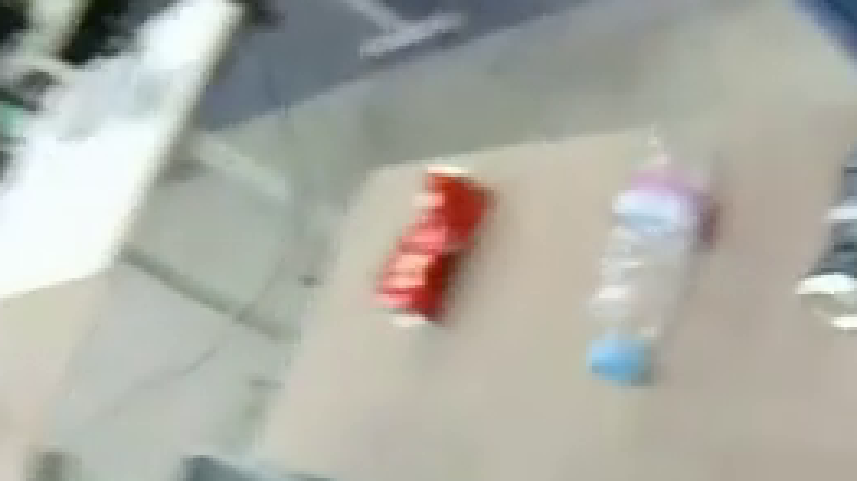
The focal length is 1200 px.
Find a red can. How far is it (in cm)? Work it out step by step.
Position in the image: (453, 204)
Opposite edges: (399, 320), (466, 174)
Size in pixels = sqrt((466 - 399)**2 + (320 - 174)**2) = 161 px
Actual size ~ 13.3 cm
Depth = focal length * actual size / size in pixels = 1200 * 13.3 / 161 = 99.1 cm
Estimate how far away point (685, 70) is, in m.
2.355
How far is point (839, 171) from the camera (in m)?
0.691
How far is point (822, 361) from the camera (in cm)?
64.6
